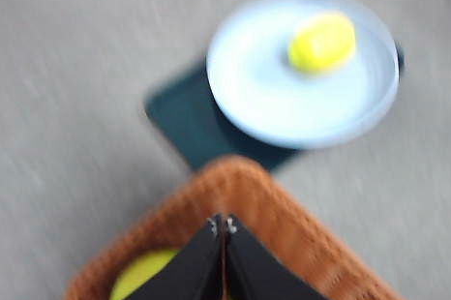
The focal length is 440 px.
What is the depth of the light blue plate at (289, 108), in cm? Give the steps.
True size: about 20.8 cm
Opposite edges: (207, 67), (397, 67)
Size in pixels = 397 - 207 = 190 px
Depth = focal length * true size / size in pixels = 440 * 20.8 / 190 = 48.2 cm
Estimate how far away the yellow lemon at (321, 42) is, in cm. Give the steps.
True size: about 7.0 cm
Opposite edges: (290, 42), (354, 42)
Size in pixels = 354 - 290 = 64 px
Depth = focal length * true size / size in pixels = 440 * 7.0 / 64 = 48.1 cm
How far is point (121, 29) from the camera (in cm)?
58.8
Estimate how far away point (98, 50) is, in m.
0.572
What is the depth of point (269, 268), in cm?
9.6
